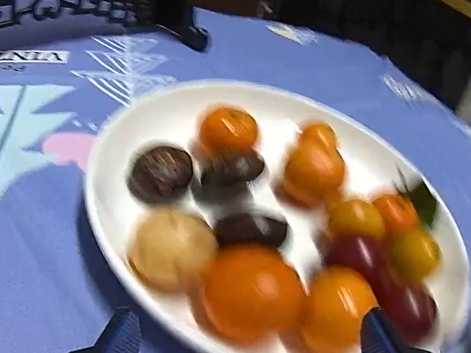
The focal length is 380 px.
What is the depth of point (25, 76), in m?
0.30
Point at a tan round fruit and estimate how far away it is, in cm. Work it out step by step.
Pixel: (169, 257)
Opposite edges: (135, 233), (206, 267)
Size in pixels = √((206 − 135)² + (267 − 233)²) = 79 px
Physical size ≈ 3.6 cm
Depth = focal length × physical size / size in pixels = 380 × 3.6 / 79 = 17.3 cm
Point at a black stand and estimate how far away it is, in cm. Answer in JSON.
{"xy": [39, 16], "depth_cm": 32.9}
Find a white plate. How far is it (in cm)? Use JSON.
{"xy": [107, 207], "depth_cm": 18.9}
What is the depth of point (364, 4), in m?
1.13
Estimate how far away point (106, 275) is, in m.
0.19
